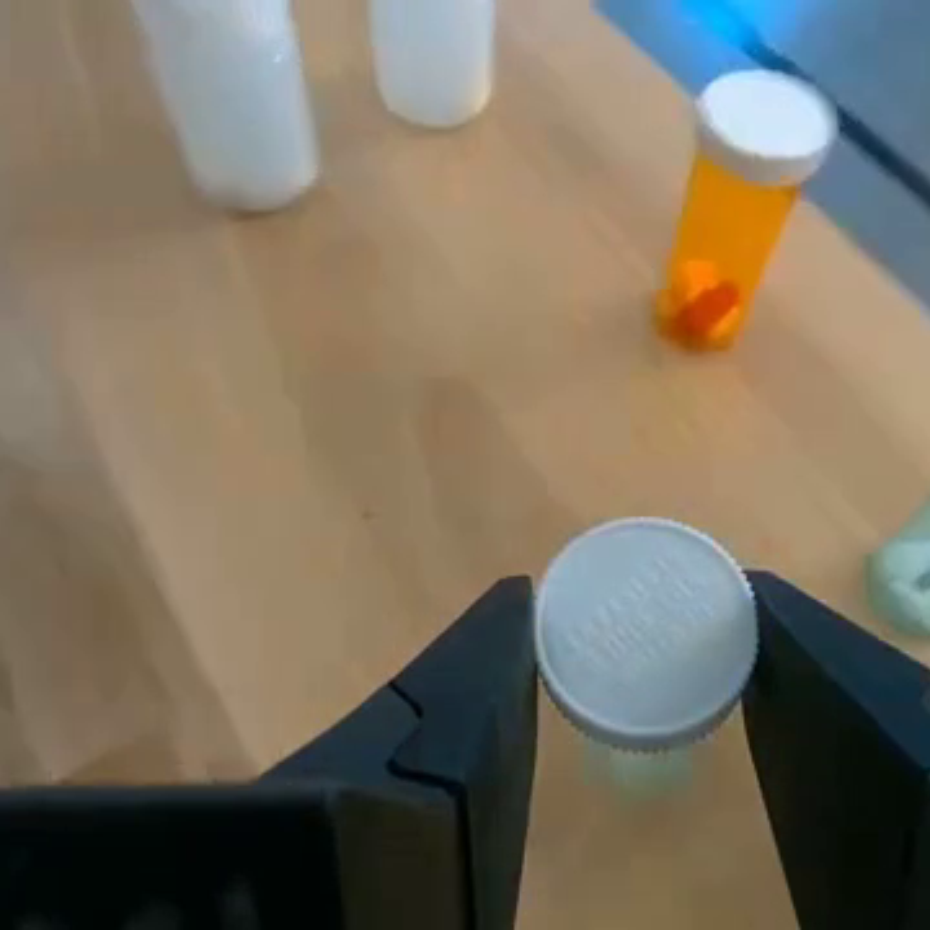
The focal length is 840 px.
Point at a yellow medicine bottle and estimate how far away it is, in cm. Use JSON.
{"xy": [763, 112], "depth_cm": 16.1}
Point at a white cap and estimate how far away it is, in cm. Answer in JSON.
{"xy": [647, 636], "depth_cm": 9.6}
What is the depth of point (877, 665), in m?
0.078
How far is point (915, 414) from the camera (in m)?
0.207
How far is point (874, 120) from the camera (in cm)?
190.2
